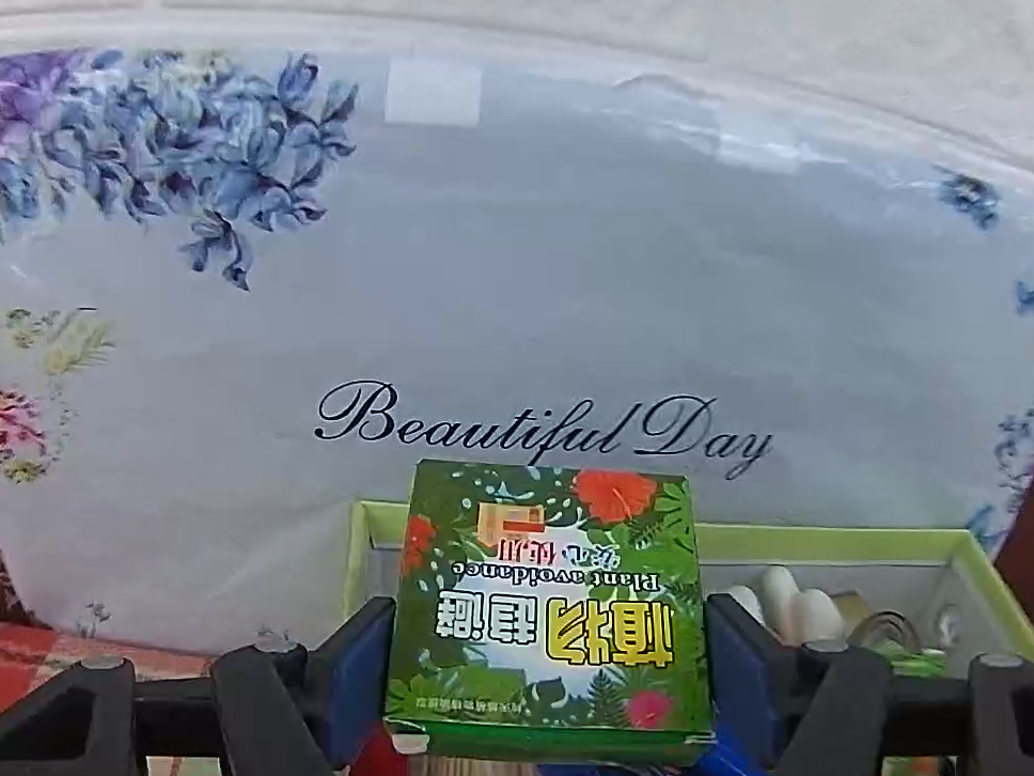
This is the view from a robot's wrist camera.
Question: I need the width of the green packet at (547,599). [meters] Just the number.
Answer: 0.056

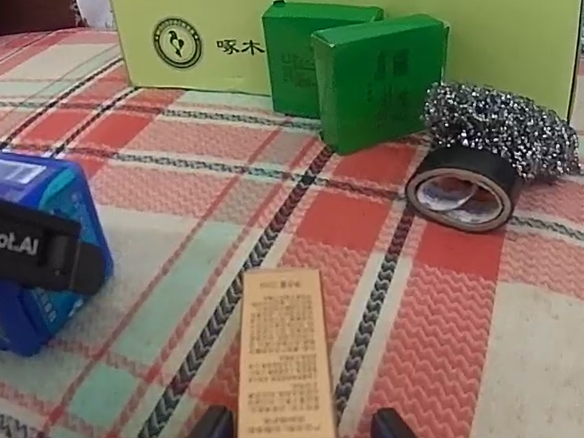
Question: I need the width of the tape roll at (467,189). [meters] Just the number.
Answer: 0.043

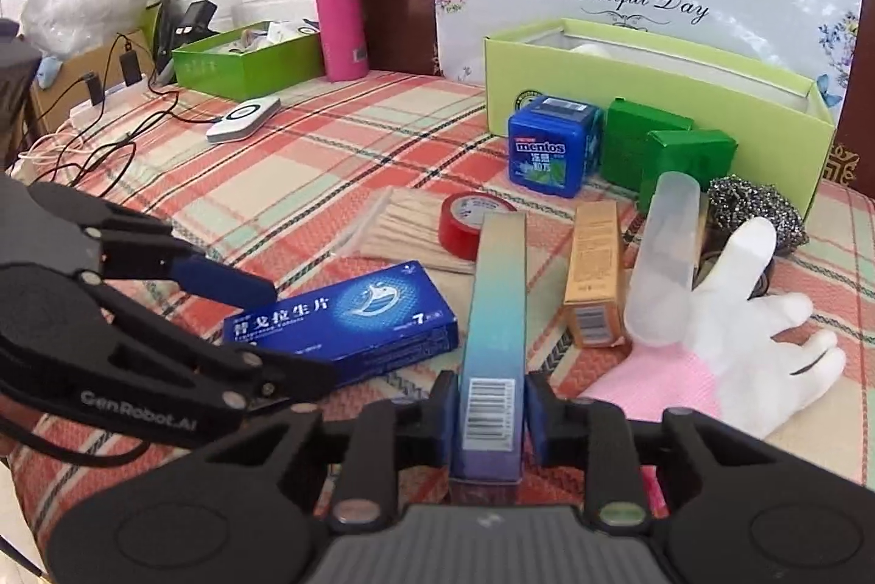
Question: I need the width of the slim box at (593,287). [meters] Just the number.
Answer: 0.024

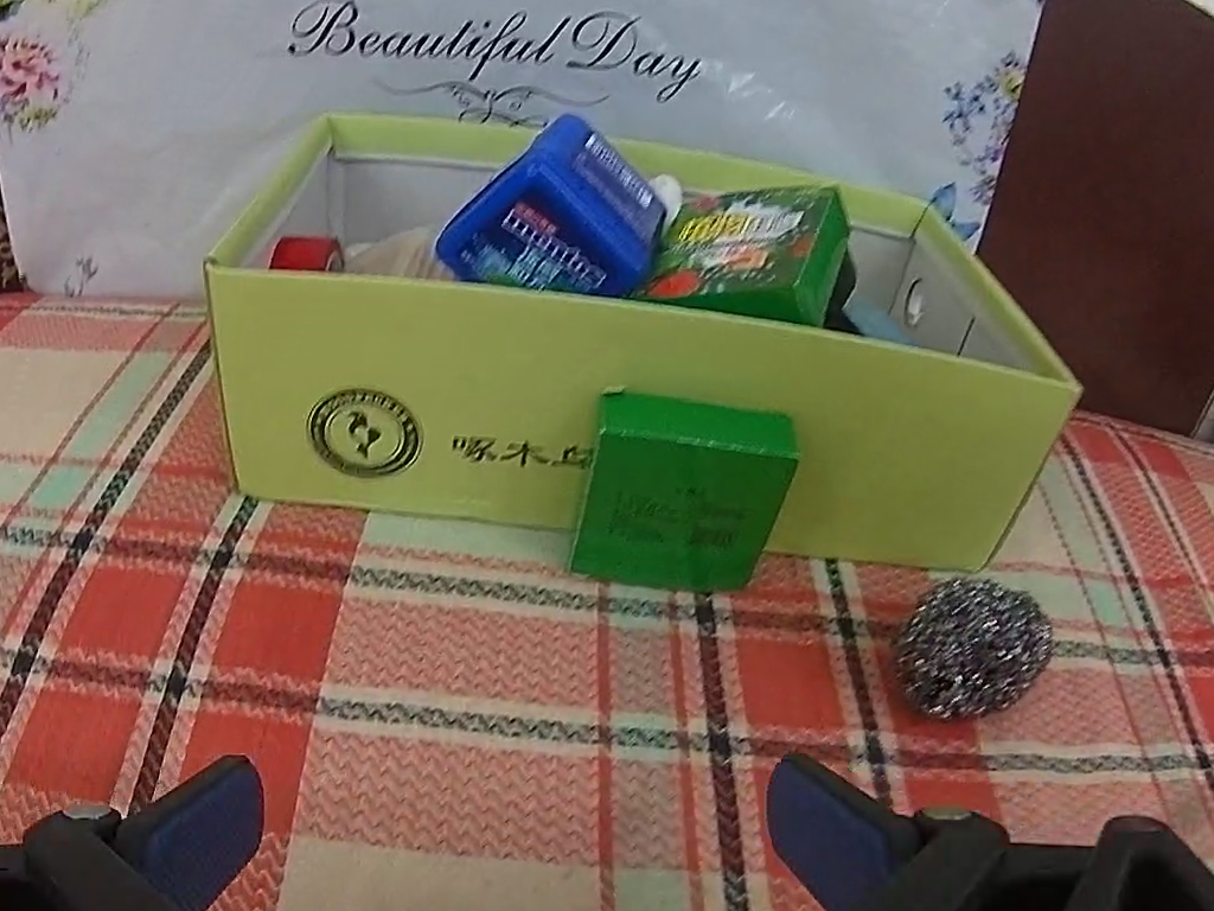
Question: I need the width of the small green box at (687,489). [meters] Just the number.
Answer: 0.060

